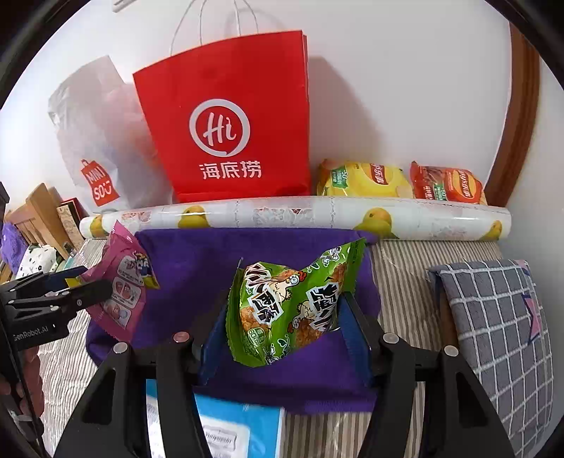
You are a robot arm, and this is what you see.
(1) Is the surface at x=268, y=305 nearer to the point the photo was taken from than the surface at x=353, y=389? Answer yes or no.
Solution: yes
(2) Is the surface at x=448, y=114 nearer to the point the photo was taken from than the surface at x=267, y=288? Answer yes or no.
Solution: no
(3) Is the surface at x=451, y=264 nearer to the point the photo was taken from than the surface at x=446, y=138? Answer yes or no.
Solution: yes
(4) What's the range from the camera to the surface at x=365, y=192 (cm)? Just the number.
Solution: 31.5
(5) What is the Euclidean distance between the surface at x=267, y=288 and the surface at x=448, y=114 (cm)? Just the number.
Solution: 45.2
